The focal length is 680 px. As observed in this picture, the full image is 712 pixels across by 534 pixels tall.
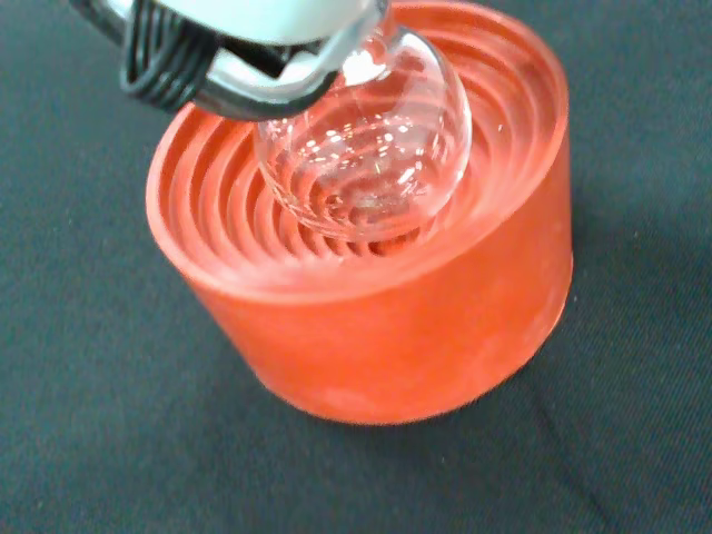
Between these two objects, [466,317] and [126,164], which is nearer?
[466,317]

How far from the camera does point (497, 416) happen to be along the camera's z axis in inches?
6.15

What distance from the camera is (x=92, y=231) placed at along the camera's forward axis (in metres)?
0.225

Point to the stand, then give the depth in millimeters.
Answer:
(378,300), 124 millimeters

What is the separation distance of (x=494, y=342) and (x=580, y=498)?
0.036 metres

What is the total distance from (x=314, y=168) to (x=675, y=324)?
0.299ft

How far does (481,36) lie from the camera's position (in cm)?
16.0

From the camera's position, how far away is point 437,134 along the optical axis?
143 mm

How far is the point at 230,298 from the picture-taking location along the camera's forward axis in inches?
5.19

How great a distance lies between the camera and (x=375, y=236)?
0.150 meters

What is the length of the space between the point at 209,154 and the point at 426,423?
8.3 cm

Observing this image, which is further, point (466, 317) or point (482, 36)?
point (482, 36)

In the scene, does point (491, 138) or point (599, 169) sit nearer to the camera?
point (491, 138)

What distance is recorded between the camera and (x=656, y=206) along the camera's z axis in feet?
0.590

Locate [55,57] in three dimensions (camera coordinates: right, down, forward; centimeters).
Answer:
(-13.1, -9.1, 29.6)

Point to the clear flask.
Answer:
[367, 146]

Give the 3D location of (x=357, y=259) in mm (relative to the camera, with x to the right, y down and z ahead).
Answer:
(0, -2, 148)

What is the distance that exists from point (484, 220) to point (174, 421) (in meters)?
0.099

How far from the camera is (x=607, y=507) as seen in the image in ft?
0.460
